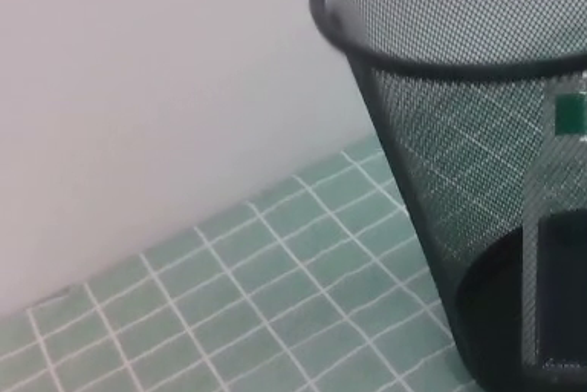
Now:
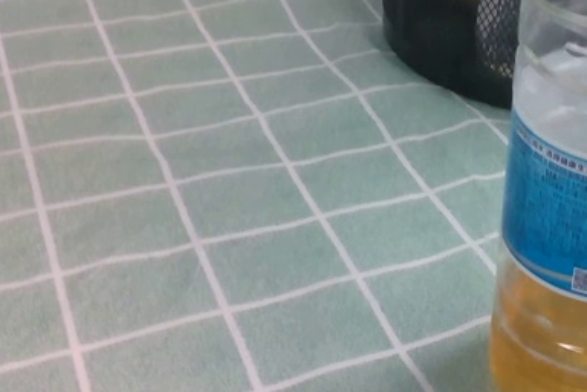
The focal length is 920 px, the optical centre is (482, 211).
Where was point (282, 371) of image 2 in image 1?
out of view
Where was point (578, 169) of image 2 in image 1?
out of view
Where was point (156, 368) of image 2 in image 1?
out of view
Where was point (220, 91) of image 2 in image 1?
out of view
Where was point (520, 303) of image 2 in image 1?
out of view
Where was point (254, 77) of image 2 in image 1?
out of view
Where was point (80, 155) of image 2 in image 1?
out of view
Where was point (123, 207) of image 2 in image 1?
out of view
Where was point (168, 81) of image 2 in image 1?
out of view
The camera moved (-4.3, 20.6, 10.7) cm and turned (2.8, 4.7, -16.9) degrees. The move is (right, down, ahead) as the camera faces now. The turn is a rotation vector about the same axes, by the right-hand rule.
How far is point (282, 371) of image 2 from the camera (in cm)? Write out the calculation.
Same point in image 1: out of view, so can't triangulate
Depth by eye ~ 29.3 cm
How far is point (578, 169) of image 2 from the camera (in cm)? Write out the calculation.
Same point in image 1: out of view, so can't triangulate
Depth by eye ~ 22.0 cm
